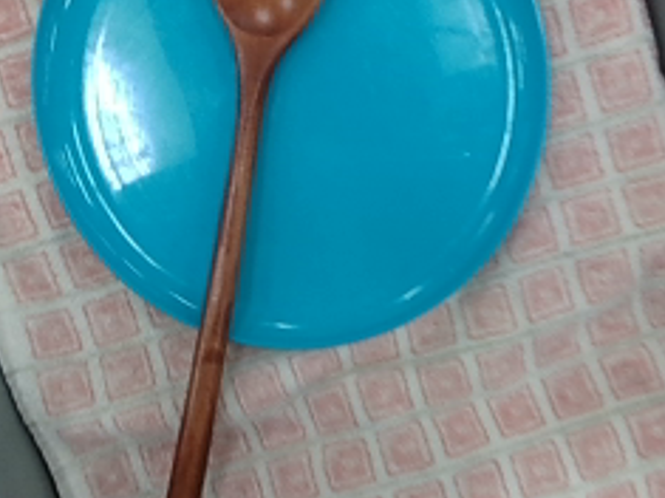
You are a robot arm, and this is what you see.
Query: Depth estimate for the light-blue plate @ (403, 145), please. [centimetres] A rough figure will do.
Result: Seen from the camera, the light-blue plate @ (403, 145) lies at a depth of 31 cm.
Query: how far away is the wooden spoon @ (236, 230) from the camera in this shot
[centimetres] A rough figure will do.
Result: The z-distance from the camera to the wooden spoon @ (236, 230) is 30 cm.
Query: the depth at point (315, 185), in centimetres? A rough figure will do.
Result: In this image, the depth of point (315, 185) is roughly 31 cm.
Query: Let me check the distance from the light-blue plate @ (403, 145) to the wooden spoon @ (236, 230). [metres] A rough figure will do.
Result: The light-blue plate @ (403, 145) and the wooden spoon @ (236, 230) sit about 0.07 m from each other.
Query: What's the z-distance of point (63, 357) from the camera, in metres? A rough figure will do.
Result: The estimated depth of point (63, 357) from the camera is 0.32 m.
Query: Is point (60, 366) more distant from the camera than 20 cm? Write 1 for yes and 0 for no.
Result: 1
